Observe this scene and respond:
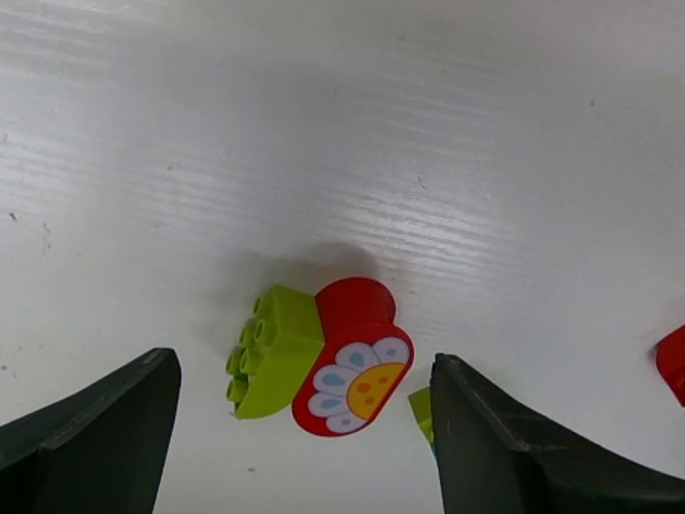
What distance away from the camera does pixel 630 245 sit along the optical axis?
0.265m

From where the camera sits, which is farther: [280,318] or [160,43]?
[280,318]

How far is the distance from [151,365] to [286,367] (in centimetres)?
10.4

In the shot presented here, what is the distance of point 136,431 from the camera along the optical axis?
0.376 feet

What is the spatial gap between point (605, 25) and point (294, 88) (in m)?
0.109

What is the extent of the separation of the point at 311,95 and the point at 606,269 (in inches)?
6.12

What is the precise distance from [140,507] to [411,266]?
0.159 m

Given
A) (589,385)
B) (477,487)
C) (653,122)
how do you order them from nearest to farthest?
(477,487) < (653,122) < (589,385)

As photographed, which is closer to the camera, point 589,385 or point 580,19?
point 580,19

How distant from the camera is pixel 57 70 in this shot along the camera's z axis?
18.9 cm

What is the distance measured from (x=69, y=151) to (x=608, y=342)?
25.4 centimetres

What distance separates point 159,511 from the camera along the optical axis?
1.005 ft

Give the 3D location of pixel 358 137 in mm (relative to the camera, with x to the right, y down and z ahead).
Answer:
(6, -42, 218)

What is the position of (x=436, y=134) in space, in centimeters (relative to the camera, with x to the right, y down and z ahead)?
(3.4, -4.4, 22.3)

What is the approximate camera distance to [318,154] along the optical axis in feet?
0.717

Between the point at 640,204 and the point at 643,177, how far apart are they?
0.013 metres

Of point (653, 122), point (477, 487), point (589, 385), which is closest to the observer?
point (477, 487)

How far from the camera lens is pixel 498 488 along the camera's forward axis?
86 mm

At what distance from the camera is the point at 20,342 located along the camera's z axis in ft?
0.779

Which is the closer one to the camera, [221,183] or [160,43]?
[160,43]

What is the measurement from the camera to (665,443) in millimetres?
347

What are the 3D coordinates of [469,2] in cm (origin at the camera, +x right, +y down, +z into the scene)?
(4.1, -8.3, 20.1)

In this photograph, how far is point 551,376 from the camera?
30.0 cm
